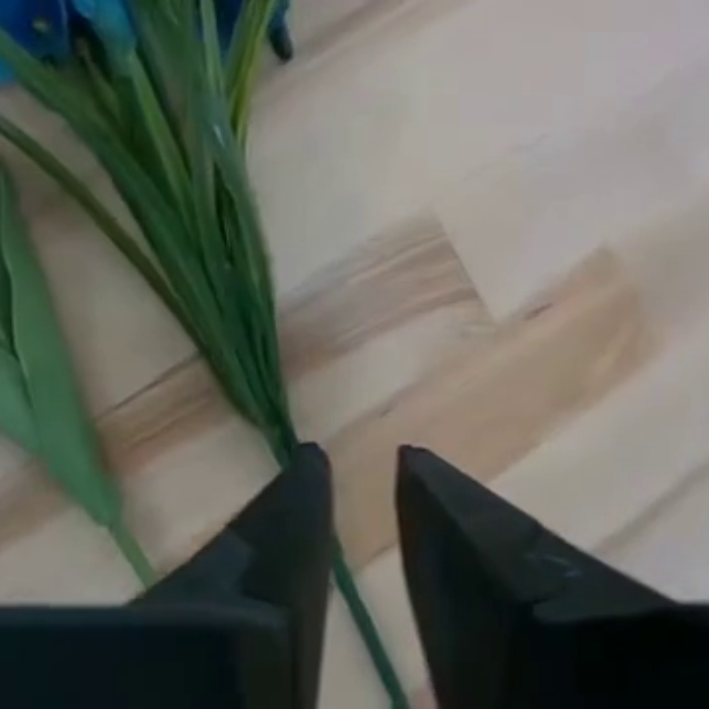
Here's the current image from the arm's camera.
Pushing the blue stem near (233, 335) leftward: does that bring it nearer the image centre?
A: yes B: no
B
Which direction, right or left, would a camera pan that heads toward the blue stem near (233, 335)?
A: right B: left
B
